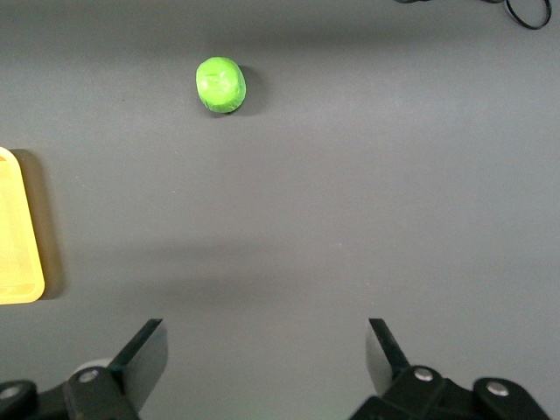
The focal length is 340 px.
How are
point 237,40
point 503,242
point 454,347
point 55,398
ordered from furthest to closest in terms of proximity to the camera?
point 454,347, point 503,242, point 237,40, point 55,398

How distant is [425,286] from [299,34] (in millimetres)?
465

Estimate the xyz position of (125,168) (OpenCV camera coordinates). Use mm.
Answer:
(-259, -71, 557)

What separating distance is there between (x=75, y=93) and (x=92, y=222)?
0.695 ft

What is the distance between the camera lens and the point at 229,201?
0.56 m

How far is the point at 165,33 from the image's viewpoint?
515mm

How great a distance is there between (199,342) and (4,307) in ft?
1.18

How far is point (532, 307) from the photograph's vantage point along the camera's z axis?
59.3 centimetres

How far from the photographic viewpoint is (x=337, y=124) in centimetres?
53.8

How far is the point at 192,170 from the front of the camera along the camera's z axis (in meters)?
0.56

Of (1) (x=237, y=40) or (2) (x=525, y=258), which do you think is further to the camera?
(2) (x=525, y=258)

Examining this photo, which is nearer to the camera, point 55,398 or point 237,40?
point 55,398

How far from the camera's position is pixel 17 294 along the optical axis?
0.58 meters

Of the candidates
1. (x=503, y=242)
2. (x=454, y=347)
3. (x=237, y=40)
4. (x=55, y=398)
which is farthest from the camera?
(x=454, y=347)

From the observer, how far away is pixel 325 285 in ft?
1.94

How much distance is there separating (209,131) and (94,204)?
23.3cm

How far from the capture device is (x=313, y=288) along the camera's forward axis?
592mm

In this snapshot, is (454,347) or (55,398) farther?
(454,347)

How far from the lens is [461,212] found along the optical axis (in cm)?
56.2

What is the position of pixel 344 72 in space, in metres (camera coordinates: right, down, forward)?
(0.096, -0.216, 0.522)

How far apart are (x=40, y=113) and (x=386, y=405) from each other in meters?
0.65

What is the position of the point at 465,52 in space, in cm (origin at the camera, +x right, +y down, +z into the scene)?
(28.2, -24.3, 51.5)

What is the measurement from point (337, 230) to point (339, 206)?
4.2 cm
